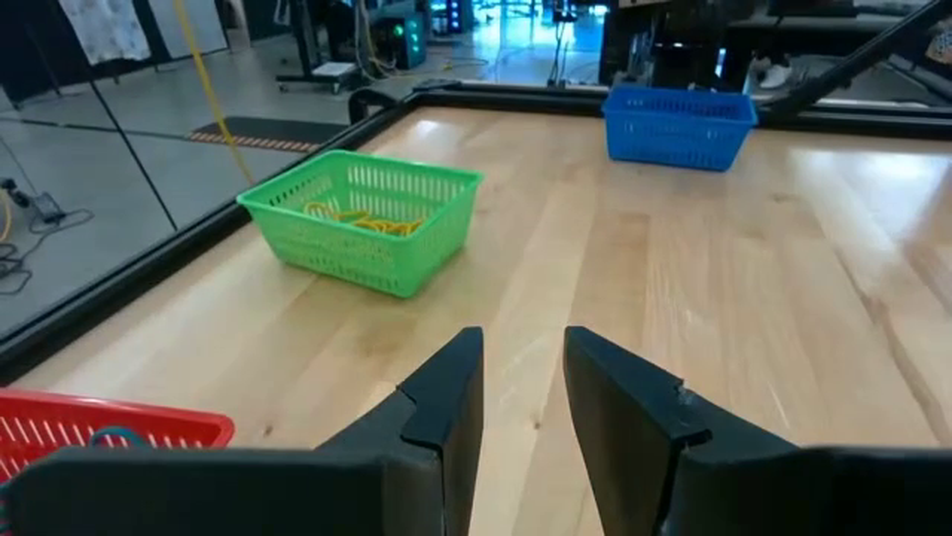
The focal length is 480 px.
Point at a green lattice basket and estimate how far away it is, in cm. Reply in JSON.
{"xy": [374, 258], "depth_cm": 31.7}
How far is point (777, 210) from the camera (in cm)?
43.3
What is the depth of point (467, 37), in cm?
543.8
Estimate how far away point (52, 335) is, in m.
0.30
